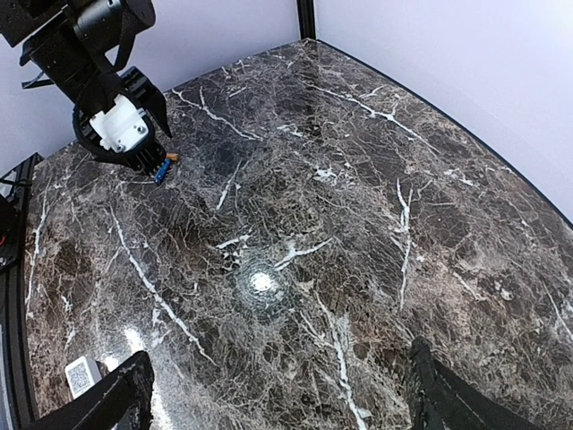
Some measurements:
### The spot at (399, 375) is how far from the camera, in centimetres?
Its depth is about 23.7 centimetres.

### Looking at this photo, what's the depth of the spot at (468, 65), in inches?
14.6 inches, roughly.

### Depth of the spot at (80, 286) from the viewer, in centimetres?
Close to 33.2 centimetres.

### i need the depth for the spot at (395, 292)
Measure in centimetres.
28.5 centimetres, roughly.

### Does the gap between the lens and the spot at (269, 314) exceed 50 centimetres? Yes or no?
no

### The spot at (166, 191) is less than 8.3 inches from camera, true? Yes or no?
no

